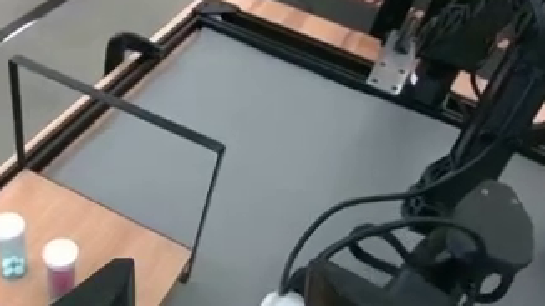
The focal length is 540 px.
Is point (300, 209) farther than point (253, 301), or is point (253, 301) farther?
point (300, 209)

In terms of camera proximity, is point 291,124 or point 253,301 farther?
point 291,124

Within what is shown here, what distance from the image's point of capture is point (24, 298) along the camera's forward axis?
40.5 centimetres

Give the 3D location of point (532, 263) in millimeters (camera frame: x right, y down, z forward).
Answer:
(267, 117, 616)

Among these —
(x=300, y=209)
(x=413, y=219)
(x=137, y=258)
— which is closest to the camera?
(x=413, y=219)

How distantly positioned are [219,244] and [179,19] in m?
0.373

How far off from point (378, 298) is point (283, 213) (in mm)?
500

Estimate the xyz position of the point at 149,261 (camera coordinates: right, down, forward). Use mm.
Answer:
(-108, 95, 460)

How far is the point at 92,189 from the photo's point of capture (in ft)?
1.807

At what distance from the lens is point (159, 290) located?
1.452ft

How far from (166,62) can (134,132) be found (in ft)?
0.444

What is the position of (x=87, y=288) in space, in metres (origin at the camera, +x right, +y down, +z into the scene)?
(-0.030, 0.022, 0.084)

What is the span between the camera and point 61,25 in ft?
6.482

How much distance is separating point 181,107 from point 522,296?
417 millimetres

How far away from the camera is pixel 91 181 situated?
0.557 metres

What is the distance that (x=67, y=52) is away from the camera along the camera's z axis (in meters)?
1.883

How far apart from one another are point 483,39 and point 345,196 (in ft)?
0.946

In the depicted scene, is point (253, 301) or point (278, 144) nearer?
point (253, 301)

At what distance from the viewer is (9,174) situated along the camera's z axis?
50.1cm

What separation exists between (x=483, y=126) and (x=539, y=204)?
0.237 m

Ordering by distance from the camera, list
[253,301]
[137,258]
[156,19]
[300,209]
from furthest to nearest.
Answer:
1. [156,19]
2. [300,209]
3. [253,301]
4. [137,258]

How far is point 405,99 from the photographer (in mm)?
766

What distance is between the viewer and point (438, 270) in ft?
1.438
